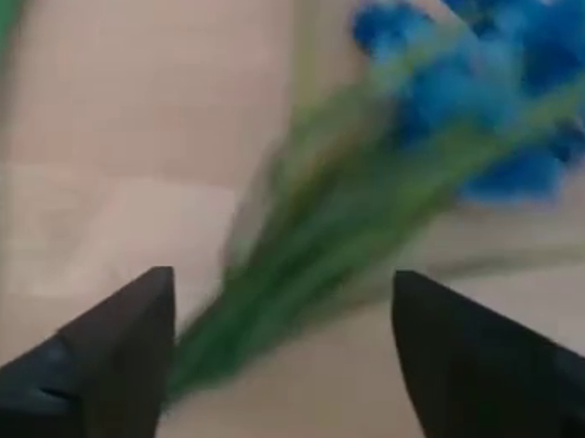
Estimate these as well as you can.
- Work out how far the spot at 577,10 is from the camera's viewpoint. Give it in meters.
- 0.153 meters
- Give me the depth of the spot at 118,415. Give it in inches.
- 2.7 inches
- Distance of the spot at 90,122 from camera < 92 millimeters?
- no
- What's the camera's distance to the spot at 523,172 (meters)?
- 0.152 meters
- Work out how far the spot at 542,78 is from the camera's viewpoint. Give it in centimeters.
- 14.8 centimeters
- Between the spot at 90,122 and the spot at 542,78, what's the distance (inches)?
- 5.9 inches
